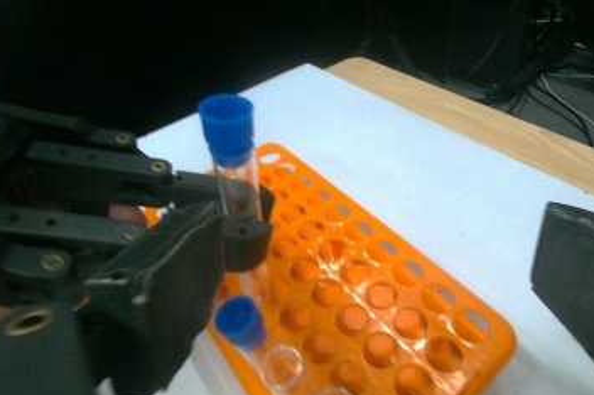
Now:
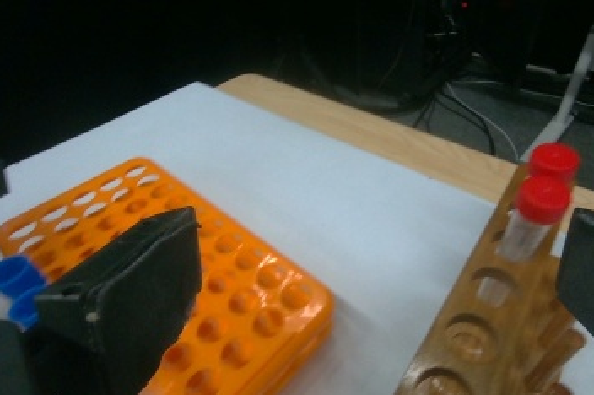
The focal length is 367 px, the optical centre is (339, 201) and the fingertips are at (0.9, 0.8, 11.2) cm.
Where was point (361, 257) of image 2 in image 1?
[514, 279]
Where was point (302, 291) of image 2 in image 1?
[477, 320]
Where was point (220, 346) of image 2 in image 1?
[392, 374]
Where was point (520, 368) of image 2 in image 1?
out of view
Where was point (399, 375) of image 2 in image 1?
out of view
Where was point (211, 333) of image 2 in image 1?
[379, 357]
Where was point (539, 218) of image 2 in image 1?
out of view
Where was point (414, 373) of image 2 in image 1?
out of view
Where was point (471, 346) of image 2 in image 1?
out of view
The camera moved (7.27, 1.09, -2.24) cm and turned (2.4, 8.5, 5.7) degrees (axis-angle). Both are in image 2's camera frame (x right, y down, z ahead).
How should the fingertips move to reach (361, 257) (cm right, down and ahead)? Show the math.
Same point in image 1: (514, 279)
Lens distortion: small
With the camera's turn undone = (514, 279) rotated by (-2.4, -8.5, -5.7) degrees = (460, 276)
Disparity in x = 460 − 361 = 99 px
Pixels from centre = 460 − 339 = 121 px
Depth = (focal length × move right − pixels from centre × move ahead) ÷ disparity = (367 × 7.27 − 121 × (-2.24)) ÷ 99 = (2668.09 − (-271.04)) ÷ 99 = 2939.13 ÷ 99 = 29.7 cm
Right of the camera = (x − centre x) × depth ÷ focal length = (361 − 339) × 29.7 ÷ 367 = 1.8 cm
Down from the camera = (y − centre y) × depth ÷ focal length = (257 − 201) × 29.7 ÷ 367 = 4.5 cm
Offset = (right, down, depth) − fingertips = (1.8, 4.5, 29.7) − (0.9, 0.8, 11.2) = (0.9, 3.7, 18.5) cm
Between the fingers? no
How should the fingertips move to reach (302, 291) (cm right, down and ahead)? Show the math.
Same point in image 1: (477, 320)
Lens distortion: small
With the camera's turn undone = (477, 320) rotated by (-2.4, -8.5, -5.7) degrees = (431, 320)
Disparity in x = 431 − 302 = 129 px
Pixels from centre = 431 − 339 = 92 px
Depth = (focal length × move right − pixels from centre × move ahead) ÷ disparity = (367 × 7.27 − 92 × (-2.24)) ÷ 129 = (2668.09 − (-206.08)) ÷ 129 = 2874.17 ÷ 129 = 22.3 cm
Right of the camera = (x − centre x) × depth ÷ focal length = (302 − 339) × 22.3 ÷ 367 = -2.2 cm
Down from the camera = (y − centre y) × depth ÷ focal length = (291 − 201) × 22.3 ÷ 367 = 5.5 cm
Offset = (right, down, depth) − fingertips = (-2.2, 5.5, 22.3) − (0.9, 0.8, 11.2) = (-3.1, 4.7, 11.1) cm
Between the fingers? no
